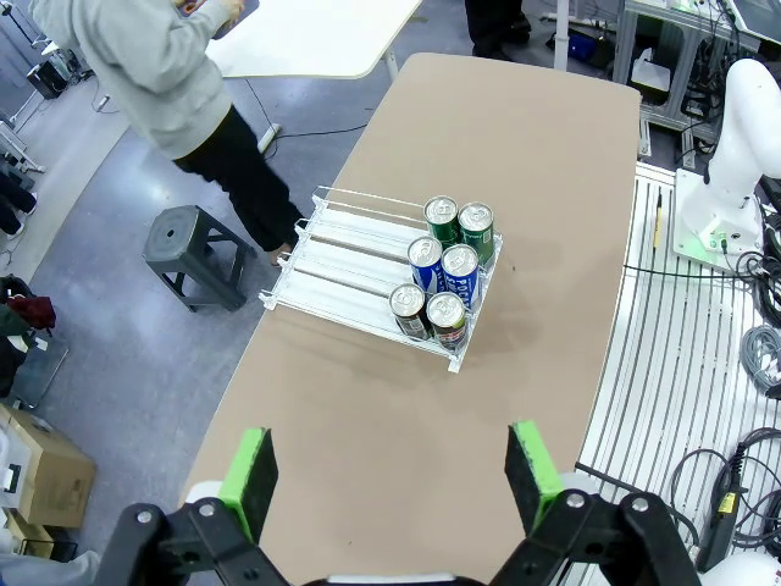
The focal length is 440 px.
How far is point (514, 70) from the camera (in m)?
0.949
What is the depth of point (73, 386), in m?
1.928
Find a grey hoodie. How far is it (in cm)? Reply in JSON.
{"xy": [144, 51], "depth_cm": 79.5}
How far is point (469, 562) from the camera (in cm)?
55.6
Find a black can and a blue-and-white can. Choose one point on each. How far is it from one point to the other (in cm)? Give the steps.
Black can: pixel (408, 298), depth ≈ 61.5 cm
Blue-and-white can: pixel (459, 261), depth ≈ 60.2 cm
Offset across the image ≈ 8.7 cm
Depth offset = 61.5 − 60.2 = 1.3 cm
Distance = √(offset across the image² + depth offset²) = √(8.7² + 1.3²) = 8.8 cm
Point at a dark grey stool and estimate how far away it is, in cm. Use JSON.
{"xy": [177, 249], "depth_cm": 156.7}
